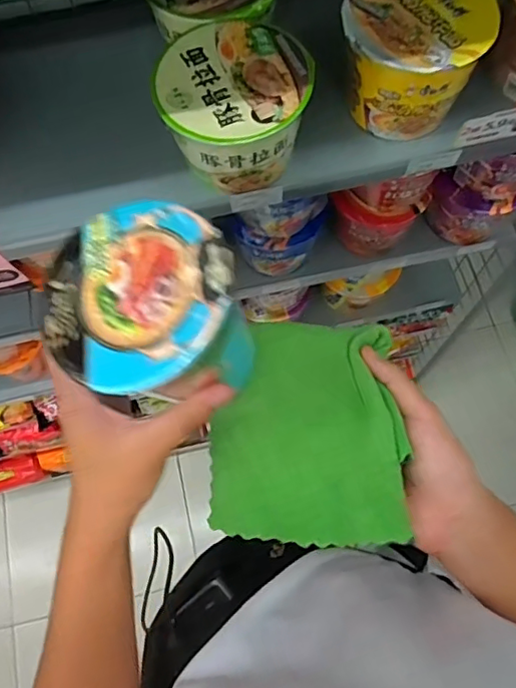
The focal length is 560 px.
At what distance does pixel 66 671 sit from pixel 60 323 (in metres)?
0.229

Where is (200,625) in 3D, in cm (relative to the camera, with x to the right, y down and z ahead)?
(-4.8, 23.6, 47.6)

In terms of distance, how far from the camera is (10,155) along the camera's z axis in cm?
74.2

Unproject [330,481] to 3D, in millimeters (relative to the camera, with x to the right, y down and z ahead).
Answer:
(50, 94, 389)

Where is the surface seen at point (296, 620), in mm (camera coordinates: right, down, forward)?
(27, 199, 409)

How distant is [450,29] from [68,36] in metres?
0.465

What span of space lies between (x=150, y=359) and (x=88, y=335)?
1.54 inches

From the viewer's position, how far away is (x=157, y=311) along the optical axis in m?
0.288

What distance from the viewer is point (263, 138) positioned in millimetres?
479

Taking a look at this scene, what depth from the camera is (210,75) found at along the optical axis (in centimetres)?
49.4

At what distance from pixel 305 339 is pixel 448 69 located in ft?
0.886

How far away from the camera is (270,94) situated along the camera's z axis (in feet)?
1.589

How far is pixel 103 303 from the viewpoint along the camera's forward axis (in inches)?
11.68

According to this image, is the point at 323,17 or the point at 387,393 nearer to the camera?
the point at 387,393

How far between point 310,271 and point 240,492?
1.545ft

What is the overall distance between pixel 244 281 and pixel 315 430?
0.433 metres

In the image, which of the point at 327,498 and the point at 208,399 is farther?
the point at 327,498

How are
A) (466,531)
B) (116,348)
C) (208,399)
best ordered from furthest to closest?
(466,531)
(208,399)
(116,348)

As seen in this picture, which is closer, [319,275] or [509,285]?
[319,275]

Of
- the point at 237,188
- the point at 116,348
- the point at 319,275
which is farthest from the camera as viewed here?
the point at 319,275

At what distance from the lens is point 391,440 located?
376mm

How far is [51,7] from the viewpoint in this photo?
66.8cm

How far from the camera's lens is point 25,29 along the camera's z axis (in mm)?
676
